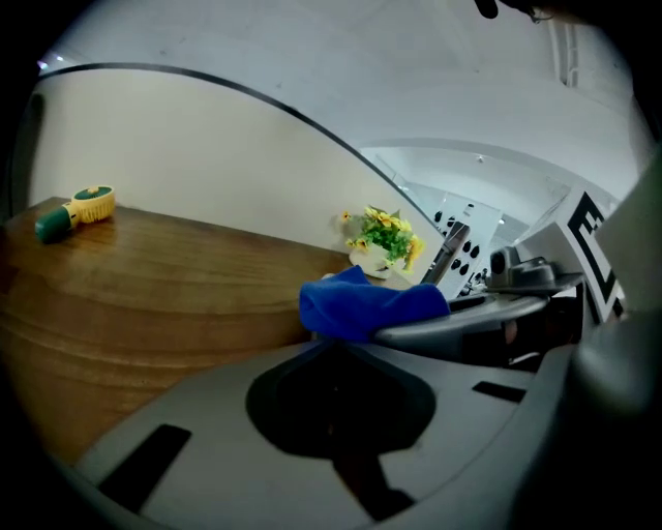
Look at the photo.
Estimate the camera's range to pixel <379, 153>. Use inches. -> 115.4 inches
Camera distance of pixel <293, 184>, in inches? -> 12.3 inches
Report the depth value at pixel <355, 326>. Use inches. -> 4.4 inches
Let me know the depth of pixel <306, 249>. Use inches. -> 14.5 inches
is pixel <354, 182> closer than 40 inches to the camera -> yep
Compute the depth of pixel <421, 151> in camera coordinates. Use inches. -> 107.9 inches
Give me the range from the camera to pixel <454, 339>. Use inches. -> 2.4 inches
